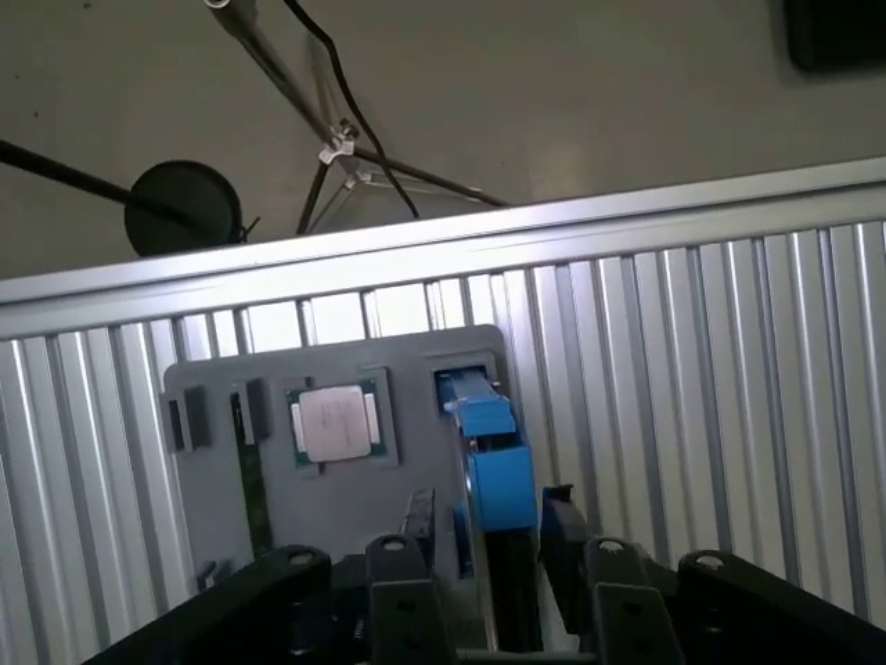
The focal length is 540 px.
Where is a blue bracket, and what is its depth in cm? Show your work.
Location: (500, 463)
Endpoints: (469, 456), (523, 439)
Span in the image = sqrt((523 - 469)**2 + (456 - 439)**2) = 57 px
True span ~ 1.9 cm
Depth = focal length * true span / span in the image = 540 * 1.9 / 57 = 18.0 cm
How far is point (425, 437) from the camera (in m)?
0.33
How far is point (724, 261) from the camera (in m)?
0.33
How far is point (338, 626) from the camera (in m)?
0.10
